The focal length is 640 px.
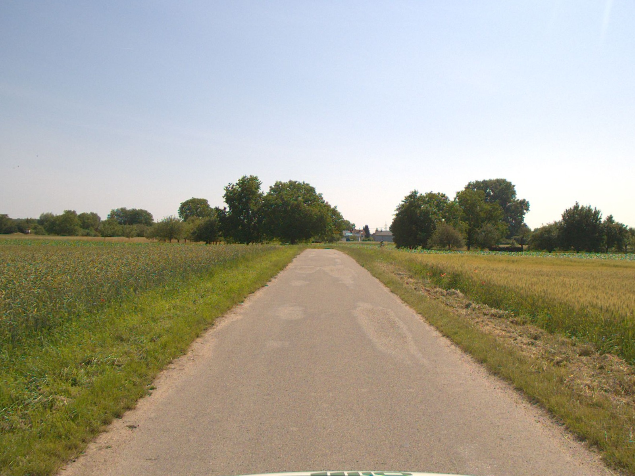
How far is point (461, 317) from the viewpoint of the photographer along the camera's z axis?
11622 mm

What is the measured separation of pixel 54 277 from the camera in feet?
36.4

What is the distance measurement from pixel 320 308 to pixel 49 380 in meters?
7.60

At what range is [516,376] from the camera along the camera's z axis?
694cm

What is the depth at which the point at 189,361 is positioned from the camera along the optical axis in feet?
26.2

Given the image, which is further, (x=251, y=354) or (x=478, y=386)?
(x=251, y=354)

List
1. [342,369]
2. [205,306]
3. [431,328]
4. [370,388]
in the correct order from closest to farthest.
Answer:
[370,388]
[342,369]
[431,328]
[205,306]

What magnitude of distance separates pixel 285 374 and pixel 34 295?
13.6 feet

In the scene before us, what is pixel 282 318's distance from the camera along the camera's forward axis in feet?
39.2

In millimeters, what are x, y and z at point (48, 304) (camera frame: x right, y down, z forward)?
(-3614, 850, 8674)

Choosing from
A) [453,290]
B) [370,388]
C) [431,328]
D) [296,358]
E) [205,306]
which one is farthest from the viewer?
[453,290]

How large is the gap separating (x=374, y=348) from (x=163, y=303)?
5386mm

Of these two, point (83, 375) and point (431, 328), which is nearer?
point (83, 375)

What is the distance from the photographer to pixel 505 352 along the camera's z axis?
807 centimetres

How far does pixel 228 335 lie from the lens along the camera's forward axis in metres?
9.94

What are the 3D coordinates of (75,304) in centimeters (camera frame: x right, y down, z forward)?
(-340, 90, 905)

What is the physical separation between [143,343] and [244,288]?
8059mm

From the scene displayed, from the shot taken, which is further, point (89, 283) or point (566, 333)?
point (89, 283)

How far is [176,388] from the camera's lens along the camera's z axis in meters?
6.69

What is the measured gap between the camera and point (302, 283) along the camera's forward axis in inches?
804

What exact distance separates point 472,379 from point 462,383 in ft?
1.05

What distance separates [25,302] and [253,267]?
54.2 feet

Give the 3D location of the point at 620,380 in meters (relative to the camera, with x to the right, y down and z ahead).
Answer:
(3.15, 1.41, 6.62)
